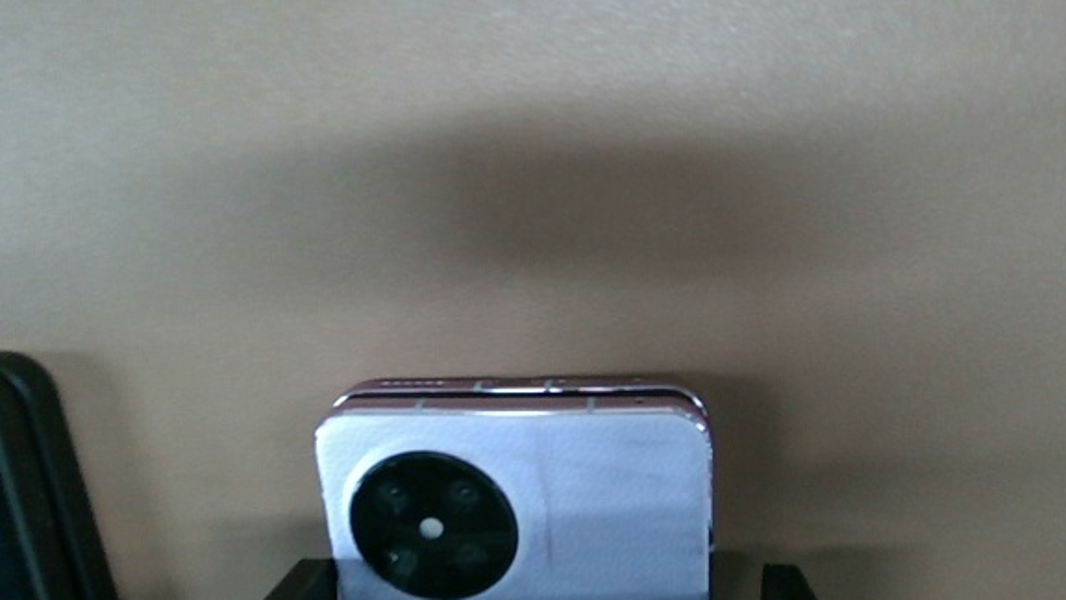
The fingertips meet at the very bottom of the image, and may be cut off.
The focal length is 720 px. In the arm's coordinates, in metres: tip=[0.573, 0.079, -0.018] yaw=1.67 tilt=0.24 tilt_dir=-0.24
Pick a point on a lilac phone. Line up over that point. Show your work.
Lilac phone: at (528, 550)
Spot straight below the gripper: (552, 579)
Error right in the picture ≈ -0.001 m
Error up in the picture ≈ 0.025 m
Picture right, in the arm's axes = (cos(yaw), sin(yaw)) = (cos(1.67), sin(1.67)) = (-0.099, 0.995)
Picture up, in the arm's axes = (-sin(yaw), cos(yaw)) = (-0.995, -0.099)
Move = error right · picture right + error up · picture up = -0.001 · (-0.099, 0.995) + 0.025 · (-0.995, -0.099) = (-0.025, -0.003) m
Target = tip + move = (0.573, 0.079) + (-0.025, -0.003) = (0.548, 0.076) m
Length of the move = √((-0.025)² + (-0.003)²) = 0.025 m
Lined up before moving (within 0.02 m)? 0.025 ≥ 0.02, so no
